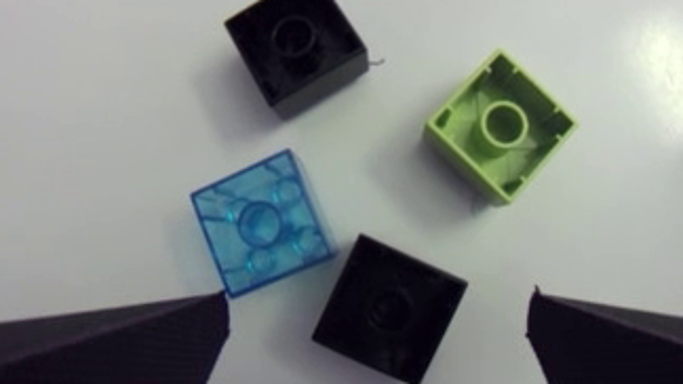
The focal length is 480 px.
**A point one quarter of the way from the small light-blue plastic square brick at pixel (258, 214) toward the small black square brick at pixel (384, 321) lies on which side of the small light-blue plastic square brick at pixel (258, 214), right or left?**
Right.

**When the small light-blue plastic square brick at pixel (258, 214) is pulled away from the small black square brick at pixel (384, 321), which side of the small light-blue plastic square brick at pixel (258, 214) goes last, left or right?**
Right.

